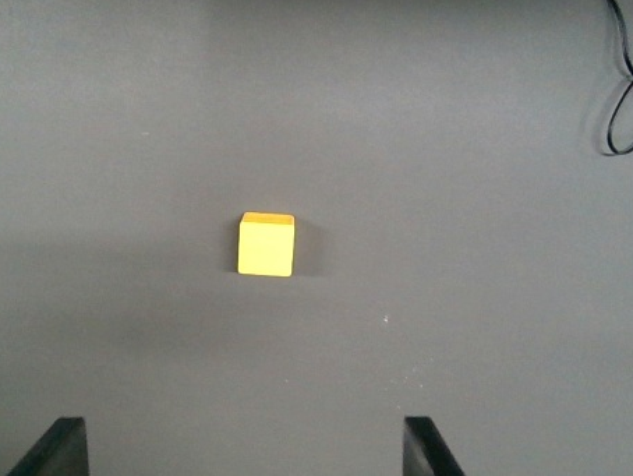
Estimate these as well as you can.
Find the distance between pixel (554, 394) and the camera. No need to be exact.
0.61 metres
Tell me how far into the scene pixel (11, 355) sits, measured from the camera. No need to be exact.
0.56 metres
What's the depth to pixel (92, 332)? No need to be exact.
0.56 metres
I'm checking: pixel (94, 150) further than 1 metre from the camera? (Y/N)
N
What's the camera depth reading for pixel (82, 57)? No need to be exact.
0.50 metres
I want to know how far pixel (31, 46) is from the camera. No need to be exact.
0.50 metres
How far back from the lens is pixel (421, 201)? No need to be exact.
0.56 metres
